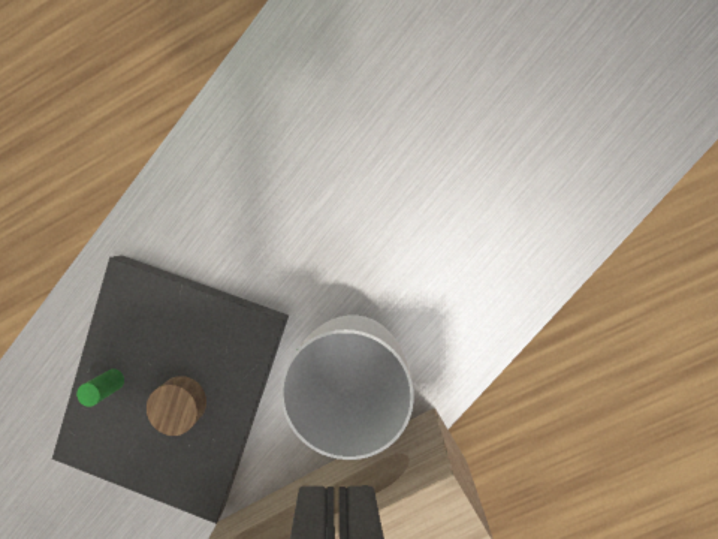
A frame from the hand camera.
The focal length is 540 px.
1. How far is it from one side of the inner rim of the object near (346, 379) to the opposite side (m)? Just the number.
0.056
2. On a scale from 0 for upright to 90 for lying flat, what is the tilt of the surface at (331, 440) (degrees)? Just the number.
1
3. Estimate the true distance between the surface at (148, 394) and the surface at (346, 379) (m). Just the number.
0.113
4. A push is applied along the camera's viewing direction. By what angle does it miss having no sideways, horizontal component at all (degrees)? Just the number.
6
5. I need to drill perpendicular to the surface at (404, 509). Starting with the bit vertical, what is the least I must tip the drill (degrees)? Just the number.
1
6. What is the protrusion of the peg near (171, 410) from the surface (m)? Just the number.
0.016
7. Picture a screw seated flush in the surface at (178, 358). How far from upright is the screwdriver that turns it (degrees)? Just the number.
0
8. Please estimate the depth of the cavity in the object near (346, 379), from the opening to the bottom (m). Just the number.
0.063
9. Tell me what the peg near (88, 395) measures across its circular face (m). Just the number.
0.012
